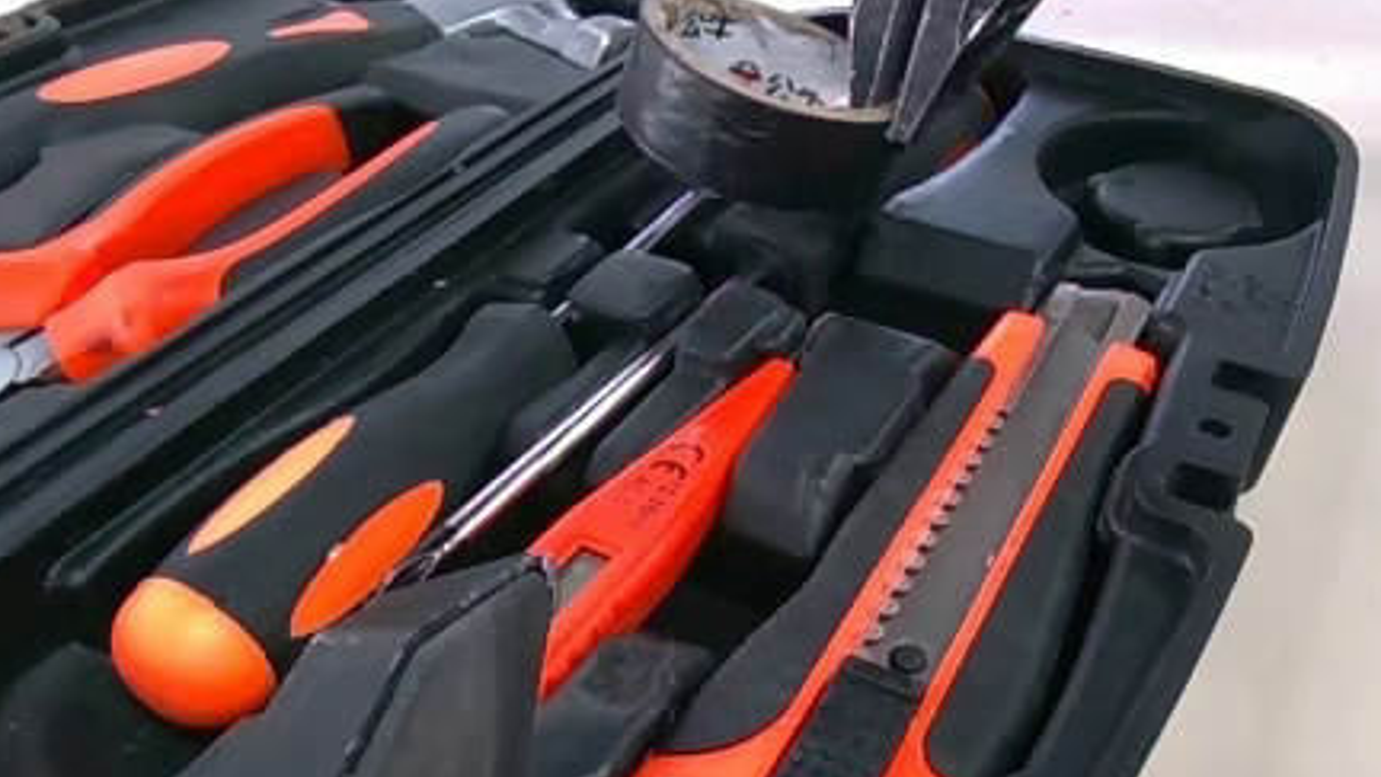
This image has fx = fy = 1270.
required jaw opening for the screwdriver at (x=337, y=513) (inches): 0.9
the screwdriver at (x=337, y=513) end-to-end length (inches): 3.3
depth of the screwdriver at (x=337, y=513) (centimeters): 17.4
